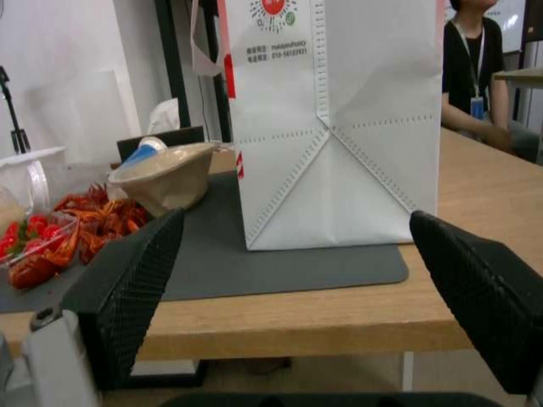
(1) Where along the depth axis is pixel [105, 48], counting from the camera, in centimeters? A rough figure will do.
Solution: 80 cm
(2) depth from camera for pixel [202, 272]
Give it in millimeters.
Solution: 279 mm
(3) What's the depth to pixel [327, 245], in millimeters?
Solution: 276 mm
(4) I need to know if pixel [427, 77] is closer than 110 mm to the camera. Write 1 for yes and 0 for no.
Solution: 0
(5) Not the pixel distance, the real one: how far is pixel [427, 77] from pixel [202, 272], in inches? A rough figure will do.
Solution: 10 in
